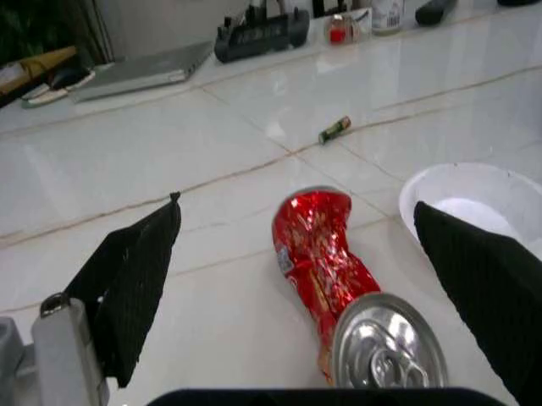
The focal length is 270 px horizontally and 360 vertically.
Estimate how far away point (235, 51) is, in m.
0.578
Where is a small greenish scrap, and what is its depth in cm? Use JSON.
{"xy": [334, 130], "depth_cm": 31.5}
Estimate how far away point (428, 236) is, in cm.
11.4
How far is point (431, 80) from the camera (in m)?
0.362
